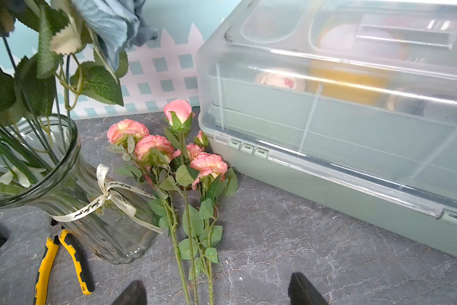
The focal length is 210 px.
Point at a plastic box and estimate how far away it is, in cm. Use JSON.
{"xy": [357, 96], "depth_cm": 19.5}
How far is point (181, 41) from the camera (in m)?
0.445
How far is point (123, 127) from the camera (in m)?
0.398
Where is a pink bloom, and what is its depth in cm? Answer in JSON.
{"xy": [128, 127], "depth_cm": 40.1}
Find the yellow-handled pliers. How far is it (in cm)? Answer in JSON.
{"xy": [60, 236], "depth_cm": 36.8}
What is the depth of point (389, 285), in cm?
27.9
